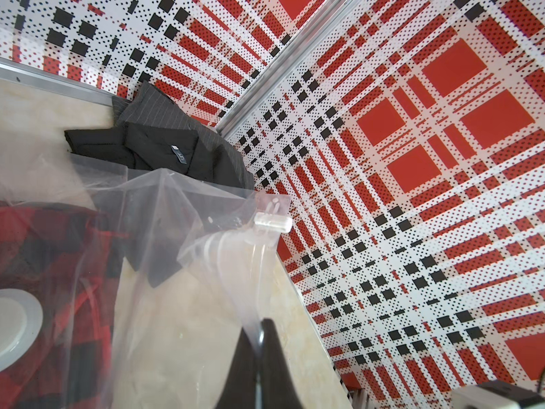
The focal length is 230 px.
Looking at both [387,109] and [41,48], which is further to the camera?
[387,109]

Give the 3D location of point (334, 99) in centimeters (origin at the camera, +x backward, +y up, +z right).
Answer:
(-54.9, 23.3, 14.4)

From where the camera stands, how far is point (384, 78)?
0.501 meters

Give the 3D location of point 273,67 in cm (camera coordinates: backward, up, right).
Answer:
(-57.8, 32.6, 0.1)

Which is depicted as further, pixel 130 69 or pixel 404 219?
pixel 404 219

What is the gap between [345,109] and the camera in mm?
541

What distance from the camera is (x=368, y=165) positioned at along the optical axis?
1.737ft

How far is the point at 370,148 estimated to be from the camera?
20.67 inches

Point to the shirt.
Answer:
(15, 240)

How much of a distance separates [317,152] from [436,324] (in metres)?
0.423

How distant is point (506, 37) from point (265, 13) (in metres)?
0.424

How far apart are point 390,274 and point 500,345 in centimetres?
19.9

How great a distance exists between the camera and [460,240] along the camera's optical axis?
1.535ft

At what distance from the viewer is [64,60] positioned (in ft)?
1.126

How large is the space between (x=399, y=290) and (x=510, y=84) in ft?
1.317

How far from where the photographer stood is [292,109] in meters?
0.599

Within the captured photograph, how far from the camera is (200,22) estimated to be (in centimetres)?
40.7

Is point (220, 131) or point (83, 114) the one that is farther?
point (220, 131)
